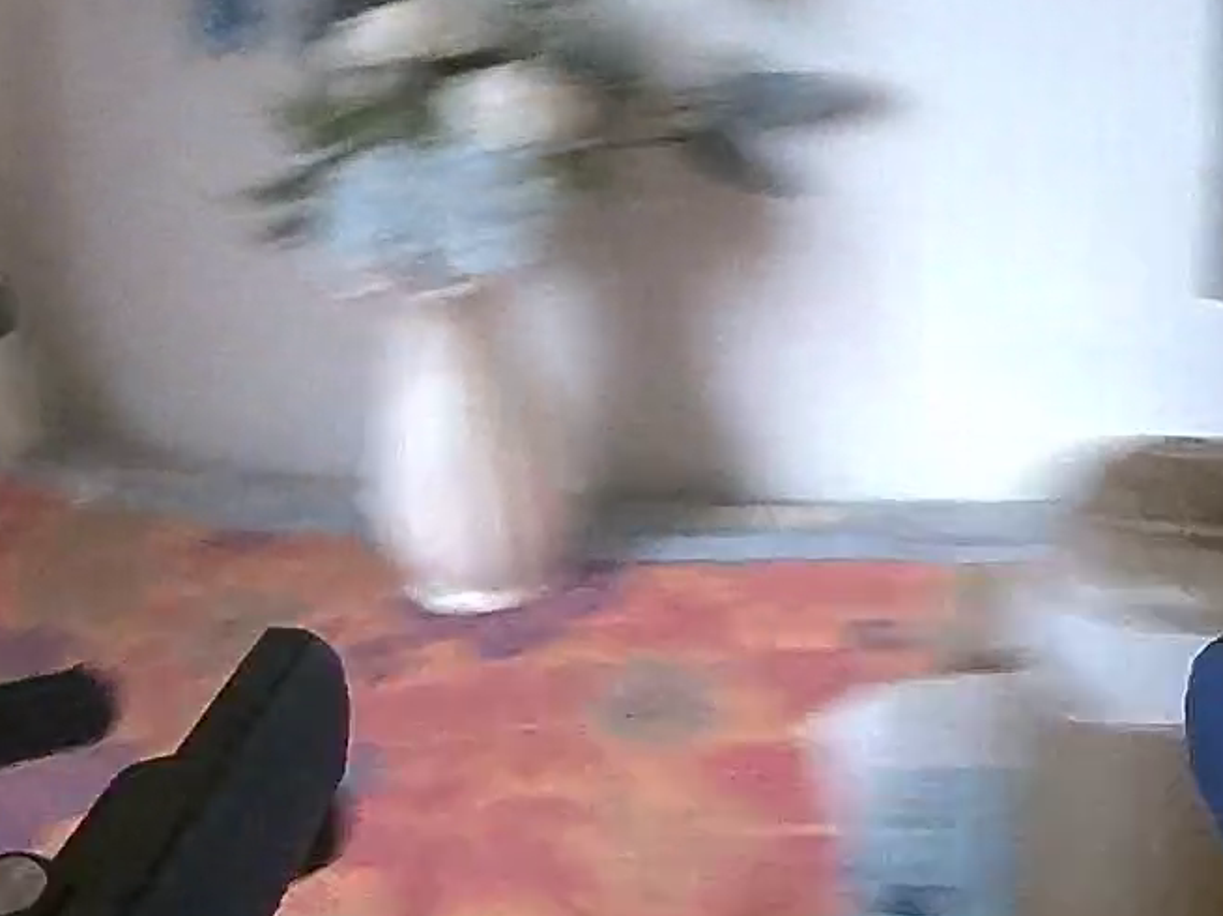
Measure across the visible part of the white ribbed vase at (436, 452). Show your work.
Real span ≈ 9.9 cm
Edge pixels: (366, 461), (562, 437)
Span in the image = √((562 − 366)² + (461 − 437)²) = 197 px
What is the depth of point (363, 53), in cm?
49.0
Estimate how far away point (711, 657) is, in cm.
49.6
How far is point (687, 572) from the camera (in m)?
0.566
